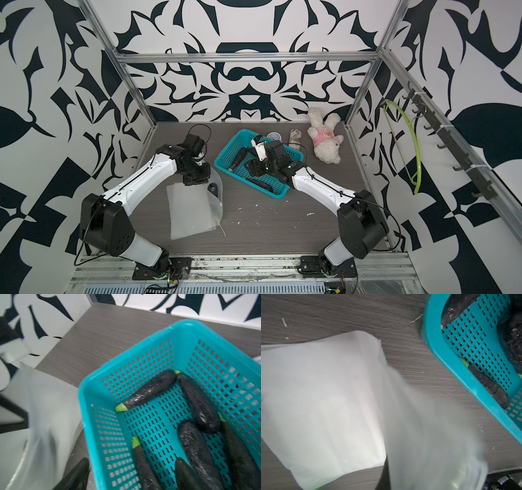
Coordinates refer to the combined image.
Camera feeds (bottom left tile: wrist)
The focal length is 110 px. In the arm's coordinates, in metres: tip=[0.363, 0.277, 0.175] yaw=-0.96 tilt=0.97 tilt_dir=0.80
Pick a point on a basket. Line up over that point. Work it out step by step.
Basket: pixel (87, 436)
Spot straight below the gripper: (155, 462)
Gap right in the image ≈ -0.091 m
Gap up in the image ≈ 0.033 m
Image right, in the arm's axes = (cos(yaw), sin(yaw)) = (cos(-0.96), sin(-0.96)) = (0.574, -0.819)
Image up, in the arm's axes = (-sin(yaw), cos(yaw)) = (0.819, 0.574)
Move = gap right · image right + gap up · image up = -0.091 · (0.574, -0.819) + 0.033 · (0.819, 0.574) = (-0.025, 0.093) m
New position = tip + move = (0.363, 0.277) + (-0.025, 0.093) = (0.338, 0.370) m
Distance to move = √((-0.025)² + 0.093²) = 0.096 m
Lined up before the move (within 0.02 m)? 0.096 ≥ 0.02, so no
